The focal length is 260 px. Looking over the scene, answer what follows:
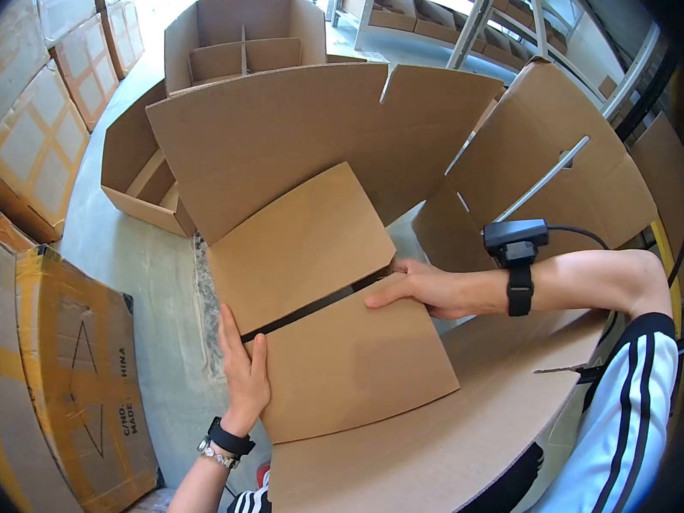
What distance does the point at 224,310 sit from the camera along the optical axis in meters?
0.328

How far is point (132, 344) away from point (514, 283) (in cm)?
71.7

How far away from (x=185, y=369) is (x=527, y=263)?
0.635m

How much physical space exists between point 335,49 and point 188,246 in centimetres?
140.5

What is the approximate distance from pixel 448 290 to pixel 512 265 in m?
0.069

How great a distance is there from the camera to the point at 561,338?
0.191m

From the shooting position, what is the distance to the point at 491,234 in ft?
0.750

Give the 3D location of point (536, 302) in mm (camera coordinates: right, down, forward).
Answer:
(183, 44, 194)

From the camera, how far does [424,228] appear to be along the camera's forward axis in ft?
2.219

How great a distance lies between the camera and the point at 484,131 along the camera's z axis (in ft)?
1.310

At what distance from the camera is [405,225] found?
0.714 metres

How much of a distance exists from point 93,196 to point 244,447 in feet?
3.001

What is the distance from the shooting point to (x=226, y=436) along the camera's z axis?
0.789ft

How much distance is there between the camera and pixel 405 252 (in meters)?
0.690

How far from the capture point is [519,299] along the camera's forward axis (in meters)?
0.210

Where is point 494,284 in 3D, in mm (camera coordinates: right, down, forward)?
(148, 28, 223)

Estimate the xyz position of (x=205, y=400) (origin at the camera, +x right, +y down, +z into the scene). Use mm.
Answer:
(-289, 315, 451)
